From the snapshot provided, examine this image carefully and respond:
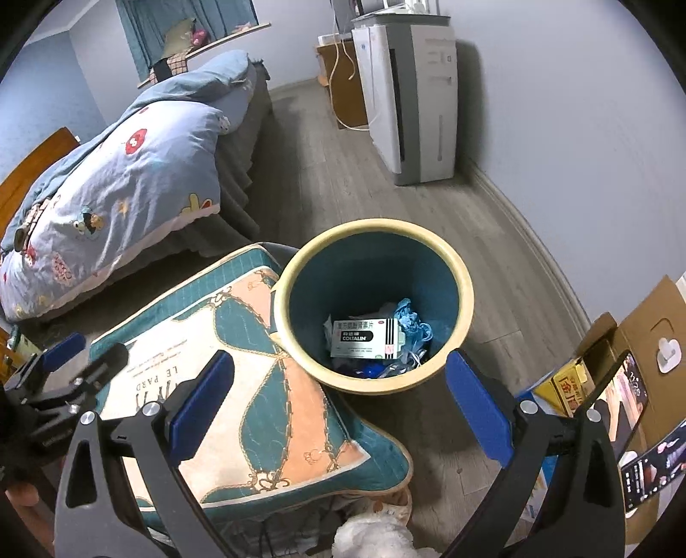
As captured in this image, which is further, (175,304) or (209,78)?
(209,78)

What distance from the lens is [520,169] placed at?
0.532 metres

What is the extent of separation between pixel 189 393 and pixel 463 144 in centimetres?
102.2

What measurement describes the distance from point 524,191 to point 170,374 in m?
0.885

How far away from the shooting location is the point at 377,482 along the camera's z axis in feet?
0.811

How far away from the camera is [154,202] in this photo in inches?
17.62

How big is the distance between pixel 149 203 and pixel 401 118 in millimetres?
712

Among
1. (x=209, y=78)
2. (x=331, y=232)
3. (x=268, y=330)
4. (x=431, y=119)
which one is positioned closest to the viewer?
(x=268, y=330)

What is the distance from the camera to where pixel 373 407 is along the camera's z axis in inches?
18.82

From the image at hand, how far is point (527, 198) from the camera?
0.548 metres

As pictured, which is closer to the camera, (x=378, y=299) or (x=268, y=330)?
(x=268, y=330)

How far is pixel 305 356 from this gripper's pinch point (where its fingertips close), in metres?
0.173

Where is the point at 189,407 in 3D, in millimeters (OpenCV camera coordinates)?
(-50, 42, 70)

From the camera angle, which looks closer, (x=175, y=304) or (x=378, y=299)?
(x=175, y=304)

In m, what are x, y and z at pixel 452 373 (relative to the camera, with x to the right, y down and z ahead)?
(0.049, 0.040, 0.103)

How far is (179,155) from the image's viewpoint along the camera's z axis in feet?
1.338

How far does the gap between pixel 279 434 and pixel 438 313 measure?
311mm

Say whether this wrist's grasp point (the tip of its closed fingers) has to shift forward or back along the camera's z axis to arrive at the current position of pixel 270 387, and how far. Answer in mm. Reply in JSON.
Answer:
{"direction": "forward", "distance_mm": 177}

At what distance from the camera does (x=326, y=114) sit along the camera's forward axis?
146.4cm

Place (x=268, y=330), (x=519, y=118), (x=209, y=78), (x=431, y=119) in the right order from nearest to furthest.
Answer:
1. (x=268, y=330)
2. (x=519, y=118)
3. (x=209, y=78)
4. (x=431, y=119)

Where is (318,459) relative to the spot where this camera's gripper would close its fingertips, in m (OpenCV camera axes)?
(-0.025, 0.162, 0.116)

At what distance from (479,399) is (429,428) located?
0.445m

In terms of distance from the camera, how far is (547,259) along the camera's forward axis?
0.512 meters

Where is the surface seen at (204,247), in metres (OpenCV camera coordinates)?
(-0.348, -0.088, 0.615)

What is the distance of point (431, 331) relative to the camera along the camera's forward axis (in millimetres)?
468

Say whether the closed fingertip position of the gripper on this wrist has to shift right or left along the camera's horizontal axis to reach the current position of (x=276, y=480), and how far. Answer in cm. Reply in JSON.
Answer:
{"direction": "left", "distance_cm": 7.3}

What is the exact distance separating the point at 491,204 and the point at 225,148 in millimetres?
842
